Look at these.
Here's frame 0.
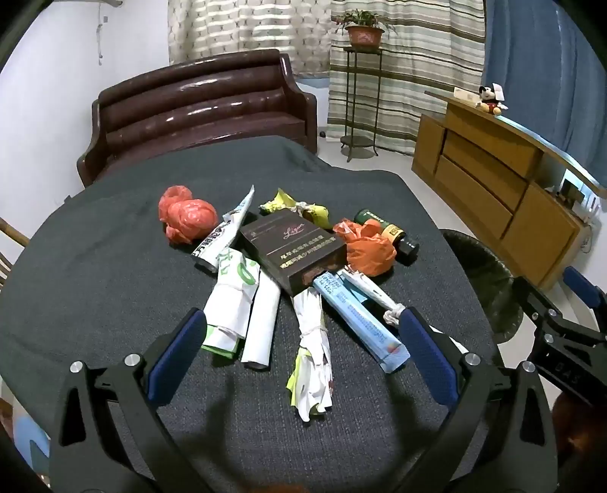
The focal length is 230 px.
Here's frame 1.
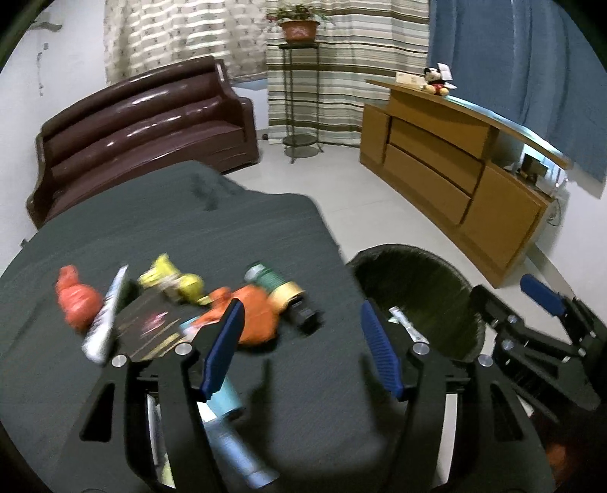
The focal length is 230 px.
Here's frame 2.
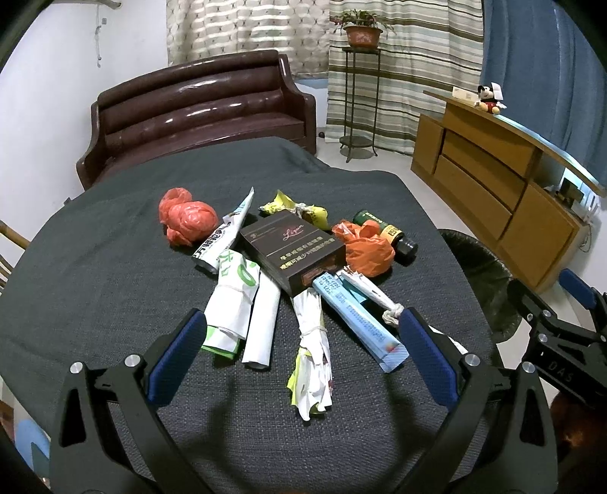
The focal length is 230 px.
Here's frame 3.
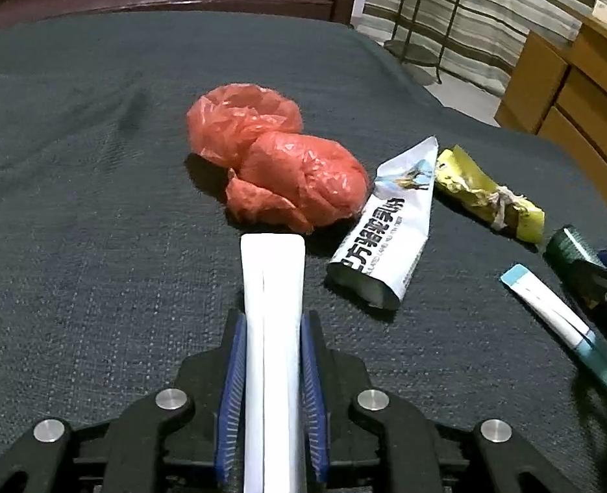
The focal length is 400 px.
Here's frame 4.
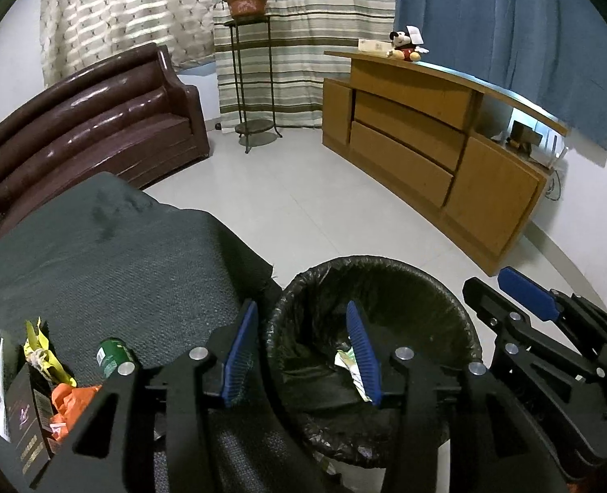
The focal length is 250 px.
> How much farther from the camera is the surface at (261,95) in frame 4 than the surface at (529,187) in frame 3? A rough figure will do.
1.4 m.
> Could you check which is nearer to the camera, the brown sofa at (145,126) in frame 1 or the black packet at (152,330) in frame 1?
The black packet.
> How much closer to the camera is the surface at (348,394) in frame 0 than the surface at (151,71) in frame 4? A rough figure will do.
1.1 m.
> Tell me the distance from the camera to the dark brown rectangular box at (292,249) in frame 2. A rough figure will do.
0.2 m.
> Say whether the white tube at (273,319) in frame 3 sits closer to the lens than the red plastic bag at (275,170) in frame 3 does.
Yes.
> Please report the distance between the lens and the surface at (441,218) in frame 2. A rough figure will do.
1.2 m.
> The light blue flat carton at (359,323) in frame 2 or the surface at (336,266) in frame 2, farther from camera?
The surface at (336,266) in frame 2.
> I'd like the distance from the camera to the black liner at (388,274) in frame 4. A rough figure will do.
0.3 m.
